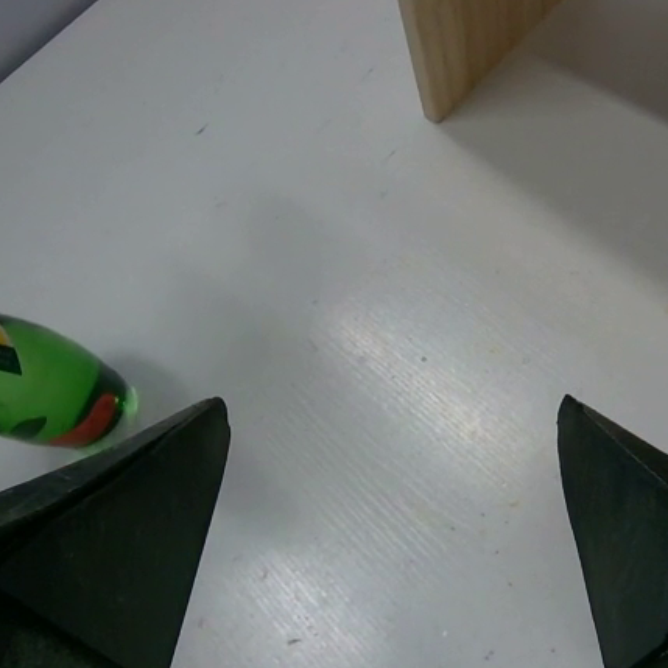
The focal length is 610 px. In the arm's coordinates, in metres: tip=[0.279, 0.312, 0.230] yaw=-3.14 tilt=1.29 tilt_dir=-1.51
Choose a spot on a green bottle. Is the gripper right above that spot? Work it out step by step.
Green bottle: at (2, 372)
Spot straight below the gripper: (480, 521)
Error right in the image: about -0.239 m
Error up in the image: about 0.066 m
Image right, in the arm's axes = (cos(yaw), sin(yaw)) = (cos(-3.14), sin(-3.14)) = (-1.000, -0.002)
Image up, in the arm's axes = (-sin(yaw), cos(yaw)) = (0.002, -1.000)
Move = error right * image right + error up * image up = -0.239 * (-1.000, -0.002) + 0.066 * (0.002, -1.000) = (0.239, -0.066) m
Goal = tip + move = (0.279, 0.312) + (0.239, -0.066) = (0.518, 0.246) m
Length of the move = sqrt(0.239^2 + (-0.066)^2) = 0.248 m
Lined up (within 0.02 m)? 0.248 >= 0.02, so no
